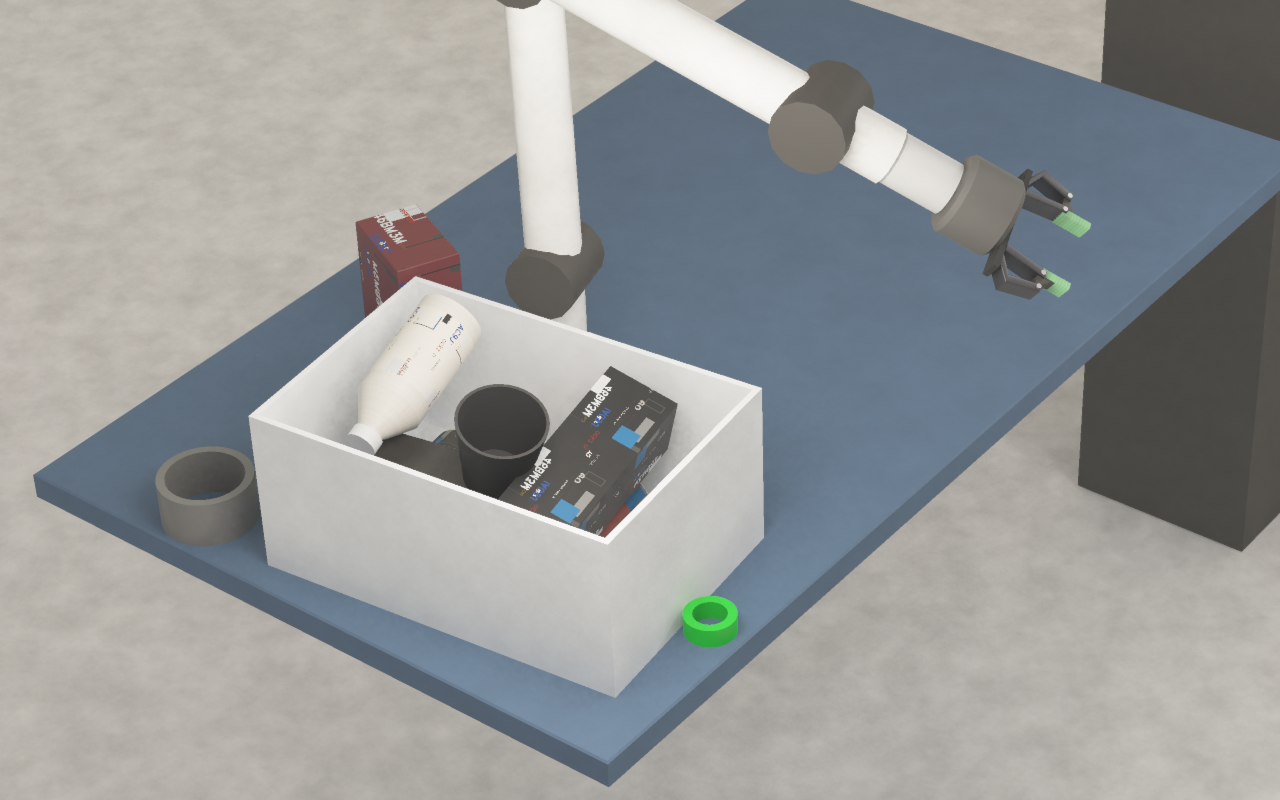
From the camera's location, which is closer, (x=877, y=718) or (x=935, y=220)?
(x=935, y=220)

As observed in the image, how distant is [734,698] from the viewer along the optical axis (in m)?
3.97

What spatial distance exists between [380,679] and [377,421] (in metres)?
1.23

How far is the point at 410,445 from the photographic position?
2.87 m

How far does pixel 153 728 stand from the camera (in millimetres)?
3962

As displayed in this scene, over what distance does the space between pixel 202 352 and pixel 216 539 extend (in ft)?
5.65

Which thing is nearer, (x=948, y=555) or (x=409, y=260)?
(x=409, y=260)

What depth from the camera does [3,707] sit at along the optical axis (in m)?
4.00

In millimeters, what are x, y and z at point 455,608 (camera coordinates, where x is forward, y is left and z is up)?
(2810, 164, -186)

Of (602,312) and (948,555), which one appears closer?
(602,312)

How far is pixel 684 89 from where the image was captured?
3.62 m

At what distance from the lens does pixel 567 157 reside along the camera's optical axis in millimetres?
2929

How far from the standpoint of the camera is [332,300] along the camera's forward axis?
328.3 cm

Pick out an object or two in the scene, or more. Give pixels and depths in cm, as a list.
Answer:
- box [597,454]: 280.1 cm

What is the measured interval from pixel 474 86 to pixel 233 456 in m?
2.34

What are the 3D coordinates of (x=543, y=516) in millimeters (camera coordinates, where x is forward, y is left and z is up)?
(2692, 82, -99)

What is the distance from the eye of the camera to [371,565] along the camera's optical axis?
9.327ft

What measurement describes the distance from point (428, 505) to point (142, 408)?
0.50 meters
